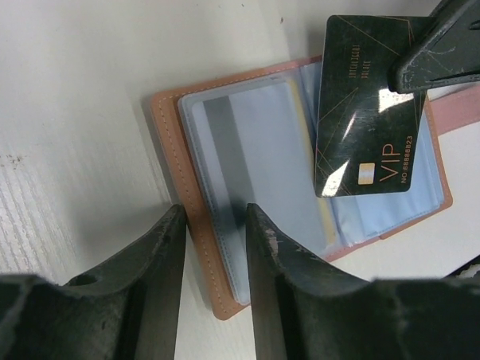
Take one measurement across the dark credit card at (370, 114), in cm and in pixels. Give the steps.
Real span ≈ 8.3 cm
Edge pixels: (366, 193), (377, 17)
Span in pixels = √((377 − 366)² + (193 − 17)²) = 176 px
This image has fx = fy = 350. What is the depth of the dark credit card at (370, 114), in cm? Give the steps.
Depth = focal length × real span ÷ span in pixels = 350 × 8.3 ÷ 176 = 16.5 cm
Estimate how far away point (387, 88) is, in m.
0.161
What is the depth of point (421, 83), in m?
0.155
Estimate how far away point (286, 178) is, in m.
0.162
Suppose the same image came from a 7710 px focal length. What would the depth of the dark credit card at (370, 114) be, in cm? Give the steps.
Depth = focal length × real span ÷ span in pixels = 7710 × 8.3 ÷ 176 = 363.6 cm
